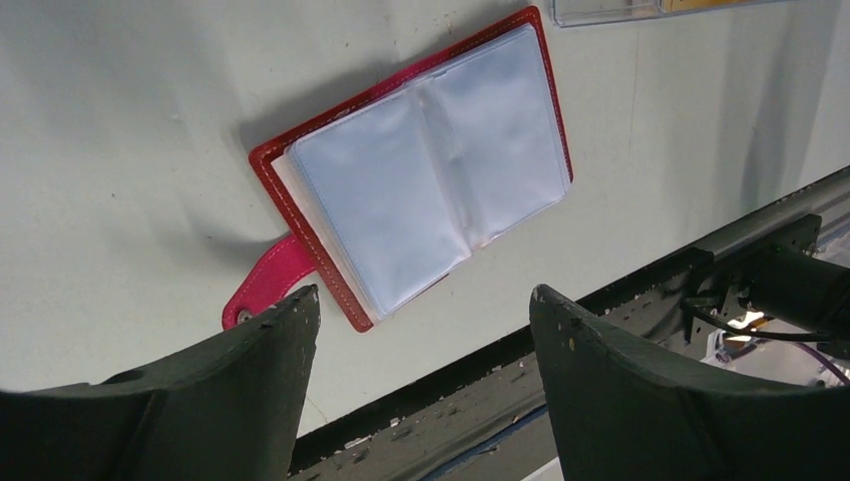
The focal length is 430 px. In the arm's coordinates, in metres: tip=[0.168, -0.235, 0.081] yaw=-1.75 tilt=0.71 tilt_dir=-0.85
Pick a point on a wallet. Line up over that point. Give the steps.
Wallet: at (408, 175)
Where the gripper would land: (363, 244)
Offset right in the image ≈ 0.024 m
Offset up in the image ≈ 0.030 m
Image right, in the arm's axes = (cos(yaw), sin(yaw)) = (cos(-1.75), sin(-1.75)) = (-0.178, -0.984)
Image up, in the arm's axes = (-sin(yaw), cos(yaw)) = (0.984, -0.178)
Move = offset right × image right + offset up × image up = 0.024 × (-0.178, -0.984) + 0.030 × (0.984, -0.178) = (0.025, -0.029) m
New position = tip + move = (0.168, -0.235) + (0.025, -0.029) = (0.193, -0.264) m
Distance to move = √(0.025² + (-0.029)²) = 0.038 m
Lined up to begin with (within 0.02 m)? 0.038 ≥ 0.02, so no
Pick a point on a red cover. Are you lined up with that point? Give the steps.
Red cover: at (267, 152)
Where the gripper would land: (363, 244)
Offset right in the image ≈ -0.036 m
Offset up in the image ≈ 0.044 m
Image right, in the arm's axes = (cos(yaw), sin(yaw)) = (cos(-1.75), sin(-1.75)) = (-0.178, -0.984)
Image up, in the arm's axes = (-sin(yaw), cos(yaw)) = (0.984, -0.178)
Move = offset right × image right + offset up × image up = -0.036 × (-0.178, -0.984) + 0.044 × (0.984, -0.178) = (0.050, 0.028) m
New position = tip + move = (0.168, -0.235) + (0.050, 0.028) = (0.218, -0.207) m
Distance to move = √(0.050² + 0.028²) = 0.057 m
Lined up (within 0.02 m)? 0.057 ≥ 0.02, so no
